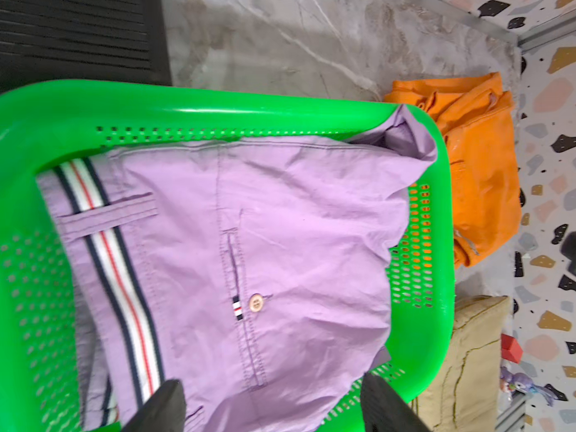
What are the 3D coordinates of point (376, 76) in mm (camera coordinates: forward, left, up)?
(374, -112, 168)

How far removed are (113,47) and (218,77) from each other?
109 mm

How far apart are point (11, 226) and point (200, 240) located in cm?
10.3

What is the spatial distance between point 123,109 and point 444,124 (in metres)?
0.401

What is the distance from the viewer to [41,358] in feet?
0.441

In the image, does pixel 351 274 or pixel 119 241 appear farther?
pixel 351 274

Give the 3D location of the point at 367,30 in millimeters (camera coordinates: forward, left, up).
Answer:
(364, -98, 216)

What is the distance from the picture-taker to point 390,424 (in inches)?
2.78

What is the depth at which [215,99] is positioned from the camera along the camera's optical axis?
17.0cm

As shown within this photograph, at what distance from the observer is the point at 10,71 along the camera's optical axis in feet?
0.468

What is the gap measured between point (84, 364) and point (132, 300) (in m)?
0.050

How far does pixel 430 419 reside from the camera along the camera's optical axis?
1.351 ft

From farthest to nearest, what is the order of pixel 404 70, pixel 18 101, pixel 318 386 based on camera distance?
pixel 404 70 → pixel 318 386 → pixel 18 101

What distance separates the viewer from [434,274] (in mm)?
306

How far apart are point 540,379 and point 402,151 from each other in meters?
0.709

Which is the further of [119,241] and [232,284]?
[232,284]

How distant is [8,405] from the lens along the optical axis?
117 mm

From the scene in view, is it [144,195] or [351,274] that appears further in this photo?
[351,274]

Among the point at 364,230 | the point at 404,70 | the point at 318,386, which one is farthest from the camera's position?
the point at 404,70

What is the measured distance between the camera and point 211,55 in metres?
0.261

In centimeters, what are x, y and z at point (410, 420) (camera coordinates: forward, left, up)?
(6.9, -3.1, -4.8)

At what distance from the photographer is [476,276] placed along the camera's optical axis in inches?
20.68

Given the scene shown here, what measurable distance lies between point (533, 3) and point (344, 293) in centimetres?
58.5
